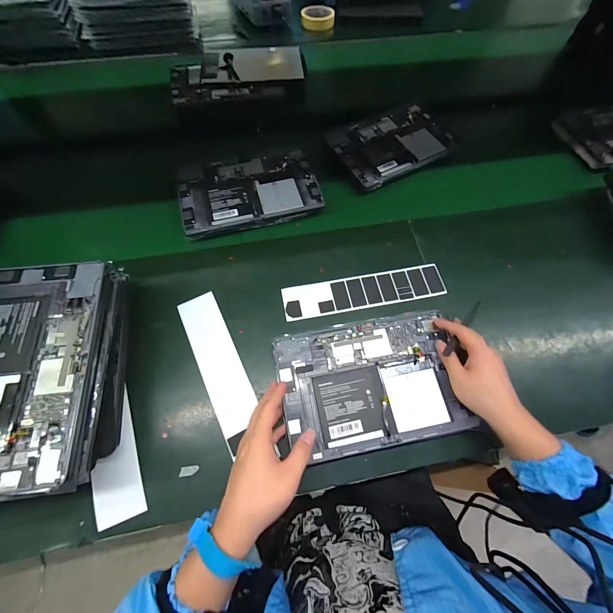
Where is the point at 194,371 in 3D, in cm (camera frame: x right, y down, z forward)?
(-16.3, 9.4, 42.5)

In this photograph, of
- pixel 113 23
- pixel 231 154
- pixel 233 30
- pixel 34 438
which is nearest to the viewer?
pixel 34 438

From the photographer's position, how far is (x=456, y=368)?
38.8 centimetres

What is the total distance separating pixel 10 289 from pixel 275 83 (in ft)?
2.128

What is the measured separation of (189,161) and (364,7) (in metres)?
0.780

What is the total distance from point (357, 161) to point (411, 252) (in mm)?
217

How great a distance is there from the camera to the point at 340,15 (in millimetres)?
868

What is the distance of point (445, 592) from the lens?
0.238m

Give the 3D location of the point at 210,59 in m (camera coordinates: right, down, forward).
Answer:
(-0.232, -0.597, 0.709)

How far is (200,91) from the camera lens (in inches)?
25.78

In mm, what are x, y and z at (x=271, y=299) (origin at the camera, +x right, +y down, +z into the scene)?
(-57, -11, 476)

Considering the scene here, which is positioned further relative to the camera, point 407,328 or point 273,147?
point 273,147

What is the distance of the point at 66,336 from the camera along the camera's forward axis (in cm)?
34.3

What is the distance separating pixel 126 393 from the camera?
410 mm

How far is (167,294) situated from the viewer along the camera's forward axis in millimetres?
463

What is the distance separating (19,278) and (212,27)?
88.7 cm

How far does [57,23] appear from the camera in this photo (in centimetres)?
72.1

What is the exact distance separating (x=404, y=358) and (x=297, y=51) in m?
0.774

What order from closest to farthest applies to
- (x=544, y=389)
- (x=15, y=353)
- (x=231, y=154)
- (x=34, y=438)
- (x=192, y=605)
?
(x=192, y=605)
(x=34, y=438)
(x=15, y=353)
(x=544, y=389)
(x=231, y=154)

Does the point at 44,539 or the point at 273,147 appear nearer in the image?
the point at 44,539

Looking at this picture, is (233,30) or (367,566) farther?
(233,30)

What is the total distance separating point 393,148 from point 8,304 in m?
0.661

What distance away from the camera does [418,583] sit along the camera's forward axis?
0.851ft
